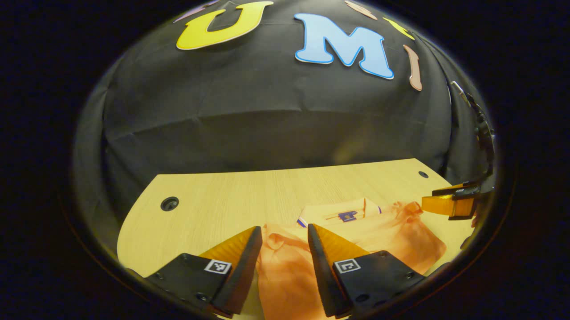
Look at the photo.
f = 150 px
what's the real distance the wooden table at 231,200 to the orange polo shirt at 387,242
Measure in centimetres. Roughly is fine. 33 centimetres
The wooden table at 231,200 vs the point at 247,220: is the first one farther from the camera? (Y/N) Y
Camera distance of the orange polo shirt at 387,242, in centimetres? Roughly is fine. 17 centimetres
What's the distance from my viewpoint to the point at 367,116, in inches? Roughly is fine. 15 inches
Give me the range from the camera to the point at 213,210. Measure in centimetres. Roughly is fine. 26 centimetres
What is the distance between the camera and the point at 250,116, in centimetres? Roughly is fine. 37 centimetres
